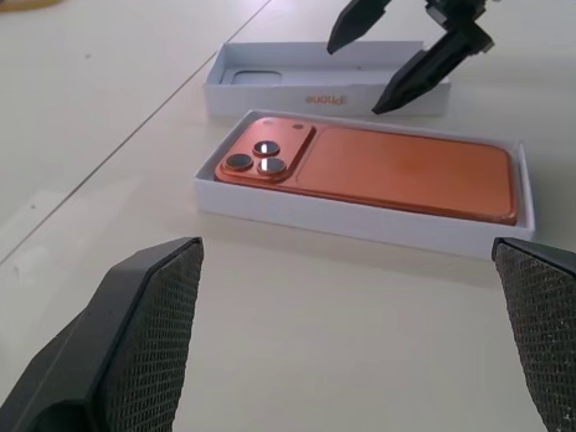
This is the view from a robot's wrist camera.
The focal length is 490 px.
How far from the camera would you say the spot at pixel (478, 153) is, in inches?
Around 11.1 in.

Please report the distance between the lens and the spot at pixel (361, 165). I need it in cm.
Estimated at 27.6 cm.

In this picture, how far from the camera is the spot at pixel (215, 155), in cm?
Roughly 29.0 cm from the viewpoint.

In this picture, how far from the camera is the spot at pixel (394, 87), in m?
That's 0.335 m.

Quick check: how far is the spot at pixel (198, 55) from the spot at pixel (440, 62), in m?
I'd say 0.260 m.

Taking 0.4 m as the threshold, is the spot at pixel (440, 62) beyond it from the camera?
no

